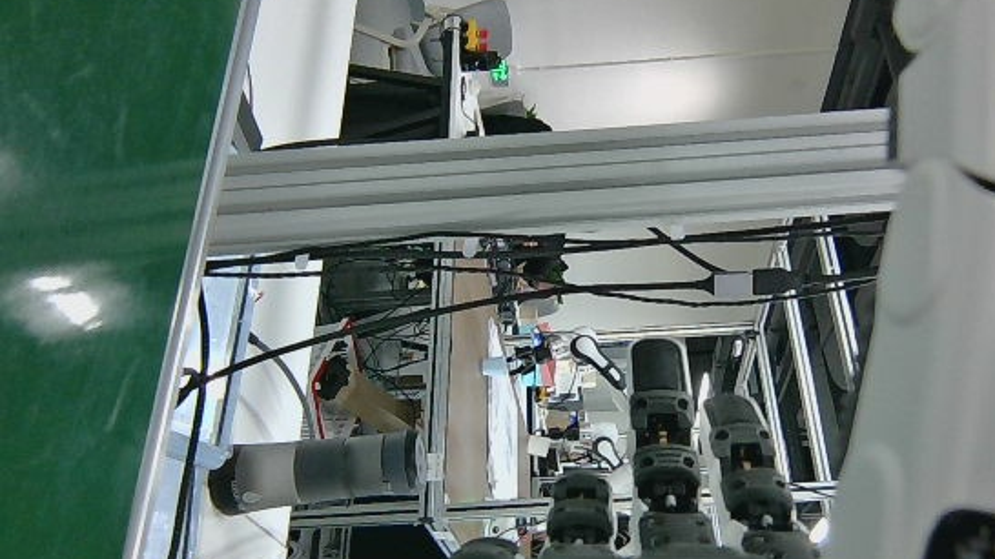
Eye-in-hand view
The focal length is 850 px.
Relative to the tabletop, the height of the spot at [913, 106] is 7 in.
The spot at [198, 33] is 0 in above the tabletop.
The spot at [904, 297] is 7 in above the tabletop.
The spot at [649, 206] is 8 in above the tabletop.
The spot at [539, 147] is 5 in above the tabletop.
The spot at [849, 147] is 13 in above the tabletop.
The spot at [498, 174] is 4 in above the tabletop.
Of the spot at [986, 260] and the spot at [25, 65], the spot at [986, 260] is higher.
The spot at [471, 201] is 4 in above the tabletop.
